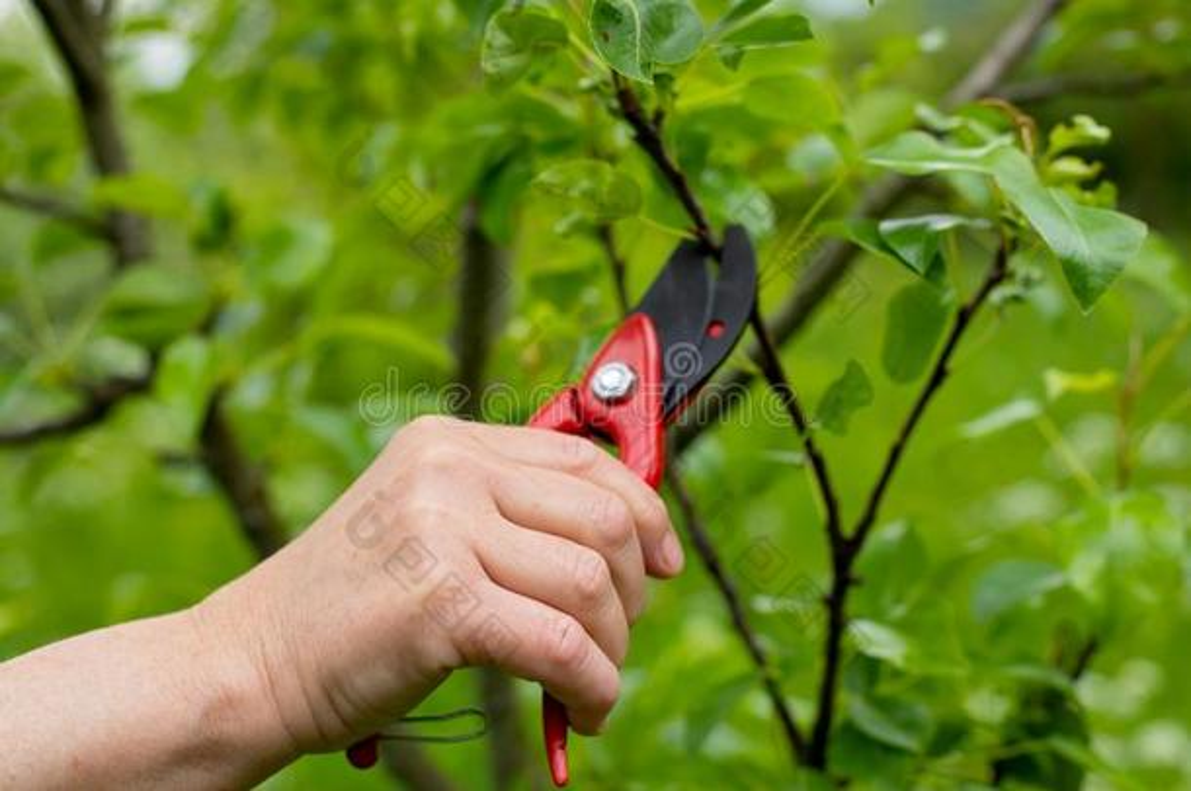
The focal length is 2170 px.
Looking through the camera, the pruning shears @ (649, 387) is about 25 inches away.
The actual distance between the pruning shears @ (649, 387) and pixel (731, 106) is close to 4 inches.
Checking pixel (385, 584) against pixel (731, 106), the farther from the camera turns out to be pixel (731, 106).
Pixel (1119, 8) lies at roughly 34 inches from the camera.
